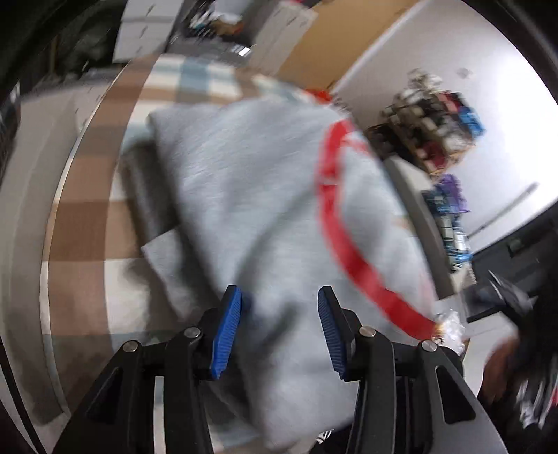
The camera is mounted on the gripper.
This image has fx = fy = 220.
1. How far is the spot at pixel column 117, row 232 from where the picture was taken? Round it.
~16cm.
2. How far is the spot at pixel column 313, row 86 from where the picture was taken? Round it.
~202cm.
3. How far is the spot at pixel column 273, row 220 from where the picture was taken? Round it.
~15cm.
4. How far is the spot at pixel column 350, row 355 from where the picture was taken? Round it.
~7cm.
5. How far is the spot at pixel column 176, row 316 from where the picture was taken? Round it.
~16cm.
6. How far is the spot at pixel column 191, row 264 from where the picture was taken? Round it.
~15cm.
